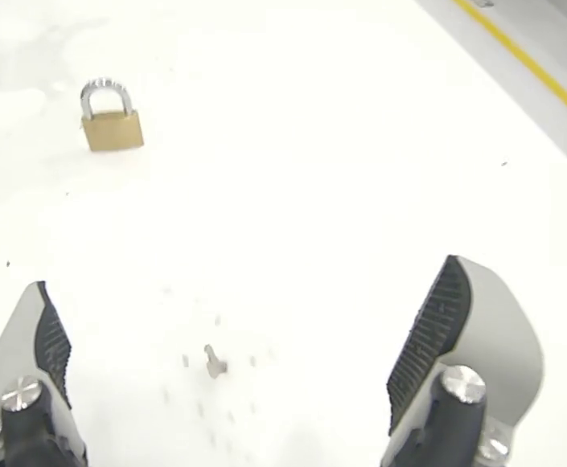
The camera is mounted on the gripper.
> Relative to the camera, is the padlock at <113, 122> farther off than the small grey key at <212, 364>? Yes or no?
Yes
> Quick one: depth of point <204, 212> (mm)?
294 mm
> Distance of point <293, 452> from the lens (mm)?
211 mm
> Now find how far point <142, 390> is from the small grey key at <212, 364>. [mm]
45 mm
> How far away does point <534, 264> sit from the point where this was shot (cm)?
31.7 cm
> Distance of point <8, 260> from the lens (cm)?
24.5 cm
